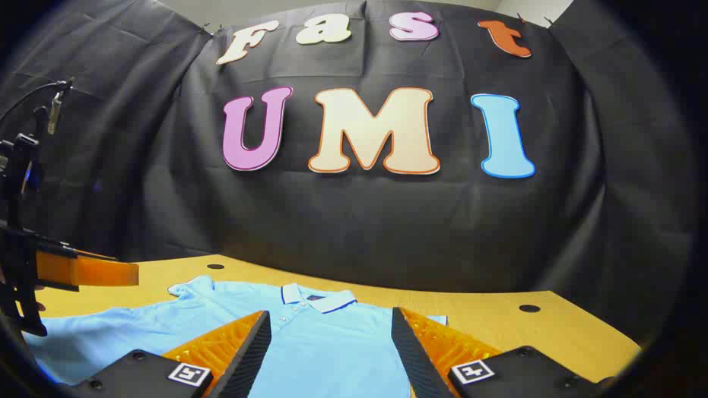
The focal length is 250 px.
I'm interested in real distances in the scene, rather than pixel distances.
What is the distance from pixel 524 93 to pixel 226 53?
1225 millimetres

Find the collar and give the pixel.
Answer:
(319, 298)

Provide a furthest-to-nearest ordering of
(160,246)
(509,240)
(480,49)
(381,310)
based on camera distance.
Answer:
1. (160,246)
2. (480,49)
3. (509,240)
4. (381,310)

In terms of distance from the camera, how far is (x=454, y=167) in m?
0.604

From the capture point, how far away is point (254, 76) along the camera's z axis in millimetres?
753

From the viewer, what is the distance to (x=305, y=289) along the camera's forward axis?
51.9cm

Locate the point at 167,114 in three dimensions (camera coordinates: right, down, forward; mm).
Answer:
(-794, -431, 756)

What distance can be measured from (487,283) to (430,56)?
834 mm

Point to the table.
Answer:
(531, 329)

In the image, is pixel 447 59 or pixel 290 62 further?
pixel 290 62

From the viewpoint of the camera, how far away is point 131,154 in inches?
24.68

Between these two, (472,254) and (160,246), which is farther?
(160,246)

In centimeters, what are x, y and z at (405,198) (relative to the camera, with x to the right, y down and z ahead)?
(13.5, -0.2, 62.2)

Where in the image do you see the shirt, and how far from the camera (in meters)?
[319, 381], 0.200 meters

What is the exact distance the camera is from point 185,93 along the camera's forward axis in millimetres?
756

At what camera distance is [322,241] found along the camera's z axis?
67.1 cm

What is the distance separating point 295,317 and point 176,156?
2.774 ft

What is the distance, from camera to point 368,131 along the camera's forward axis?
65.8 centimetres

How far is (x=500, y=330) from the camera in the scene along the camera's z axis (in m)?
0.332

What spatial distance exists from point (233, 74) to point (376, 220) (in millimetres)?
843
